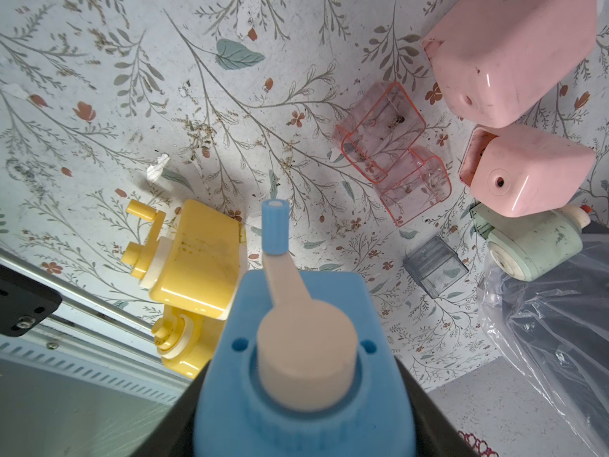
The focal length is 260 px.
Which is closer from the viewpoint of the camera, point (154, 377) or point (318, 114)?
point (318, 114)

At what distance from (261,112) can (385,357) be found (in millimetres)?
185

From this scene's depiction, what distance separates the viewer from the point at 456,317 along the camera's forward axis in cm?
47.1

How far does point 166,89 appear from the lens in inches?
7.13

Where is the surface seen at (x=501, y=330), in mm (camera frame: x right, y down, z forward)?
(289, 139, 369)

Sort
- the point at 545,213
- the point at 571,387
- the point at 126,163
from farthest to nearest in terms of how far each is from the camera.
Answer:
the point at 571,387 > the point at 545,213 > the point at 126,163

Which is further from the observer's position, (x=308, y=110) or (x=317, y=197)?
(x=317, y=197)

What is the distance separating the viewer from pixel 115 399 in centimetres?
38.1

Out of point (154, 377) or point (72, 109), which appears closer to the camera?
point (72, 109)

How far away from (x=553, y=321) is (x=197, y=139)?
43.0cm

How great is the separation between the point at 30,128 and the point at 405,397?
0.264 m

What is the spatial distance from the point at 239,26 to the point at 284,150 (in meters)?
0.086

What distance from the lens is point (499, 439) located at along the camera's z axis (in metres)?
0.620

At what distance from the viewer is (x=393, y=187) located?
0.270 meters

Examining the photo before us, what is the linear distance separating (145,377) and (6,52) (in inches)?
14.32

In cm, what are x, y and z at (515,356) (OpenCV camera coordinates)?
(29.9, 16.9, 35.7)

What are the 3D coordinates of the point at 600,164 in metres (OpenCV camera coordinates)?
(0.377, -0.076, 0.317)

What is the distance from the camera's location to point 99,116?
0.182m

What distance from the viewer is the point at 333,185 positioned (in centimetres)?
25.3

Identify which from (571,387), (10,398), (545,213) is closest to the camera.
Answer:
(545,213)

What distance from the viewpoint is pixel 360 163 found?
245mm

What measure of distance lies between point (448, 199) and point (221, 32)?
10.74 inches

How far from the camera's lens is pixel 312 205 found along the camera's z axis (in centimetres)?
26.2
